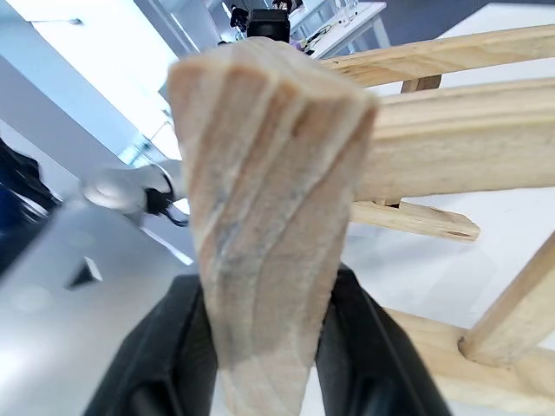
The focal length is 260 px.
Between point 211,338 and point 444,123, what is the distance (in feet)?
0.256

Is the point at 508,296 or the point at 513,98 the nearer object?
the point at 513,98

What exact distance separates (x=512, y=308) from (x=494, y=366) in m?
0.041

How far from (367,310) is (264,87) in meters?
0.056

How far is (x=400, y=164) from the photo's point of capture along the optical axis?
0.061 metres

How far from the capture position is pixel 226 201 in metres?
0.058

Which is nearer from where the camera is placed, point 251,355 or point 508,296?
point 251,355

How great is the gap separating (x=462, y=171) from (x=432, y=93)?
0.021 meters

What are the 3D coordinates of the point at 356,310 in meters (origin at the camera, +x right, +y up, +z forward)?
(0.021, -0.021, 0.066)

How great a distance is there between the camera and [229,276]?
0.064 meters

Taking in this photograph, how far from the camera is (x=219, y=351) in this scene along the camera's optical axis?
2.99 inches

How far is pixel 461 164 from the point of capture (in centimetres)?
6.0

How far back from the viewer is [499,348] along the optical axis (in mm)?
115

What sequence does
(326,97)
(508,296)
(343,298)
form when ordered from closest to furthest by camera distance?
(326,97), (343,298), (508,296)

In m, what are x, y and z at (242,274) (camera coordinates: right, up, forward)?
(-0.008, -0.011, 0.063)

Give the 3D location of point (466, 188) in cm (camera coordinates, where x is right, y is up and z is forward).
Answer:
(4.8, 1.0, 6.6)

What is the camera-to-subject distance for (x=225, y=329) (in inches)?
2.82

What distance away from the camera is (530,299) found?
0.329ft

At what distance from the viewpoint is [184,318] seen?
64 millimetres

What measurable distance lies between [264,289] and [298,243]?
1.5 cm

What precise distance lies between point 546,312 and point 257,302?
118 millimetres

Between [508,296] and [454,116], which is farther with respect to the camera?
[508,296]

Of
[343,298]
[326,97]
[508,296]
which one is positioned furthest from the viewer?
[508,296]
